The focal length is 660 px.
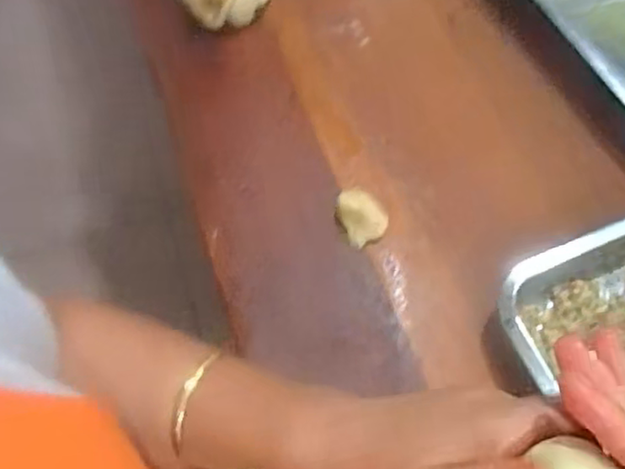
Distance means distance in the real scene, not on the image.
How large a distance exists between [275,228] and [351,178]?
81 millimetres

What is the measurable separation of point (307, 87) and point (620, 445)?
45.6 cm

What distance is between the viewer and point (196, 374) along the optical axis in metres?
0.359

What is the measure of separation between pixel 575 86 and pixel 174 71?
1.251 ft

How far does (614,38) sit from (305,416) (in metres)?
0.501

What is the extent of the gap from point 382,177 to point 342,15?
192 millimetres

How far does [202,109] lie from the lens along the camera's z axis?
24.85 inches

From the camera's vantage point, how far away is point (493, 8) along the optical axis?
23.78 inches

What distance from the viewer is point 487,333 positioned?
1.639 ft

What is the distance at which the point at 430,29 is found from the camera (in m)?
0.620

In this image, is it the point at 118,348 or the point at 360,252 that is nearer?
the point at 118,348

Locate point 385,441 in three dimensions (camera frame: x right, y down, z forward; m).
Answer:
(0.032, 0.091, 0.290)

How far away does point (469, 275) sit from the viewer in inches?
20.48

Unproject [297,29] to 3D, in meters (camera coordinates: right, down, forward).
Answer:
(-0.014, -0.207, 0.660)

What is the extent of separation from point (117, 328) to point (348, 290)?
198 millimetres

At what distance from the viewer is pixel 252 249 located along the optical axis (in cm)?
55.1

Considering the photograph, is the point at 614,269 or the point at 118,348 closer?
the point at 118,348

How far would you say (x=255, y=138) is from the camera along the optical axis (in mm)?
609

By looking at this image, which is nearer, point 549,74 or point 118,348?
point 118,348

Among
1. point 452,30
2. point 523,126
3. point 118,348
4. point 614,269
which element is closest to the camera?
point 118,348

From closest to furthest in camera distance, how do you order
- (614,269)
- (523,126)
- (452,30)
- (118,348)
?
(118,348) → (614,269) → (523,126) → (452,30)

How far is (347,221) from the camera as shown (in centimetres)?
53.0

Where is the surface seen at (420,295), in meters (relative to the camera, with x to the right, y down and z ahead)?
(0.087, 0.049, 0.524)
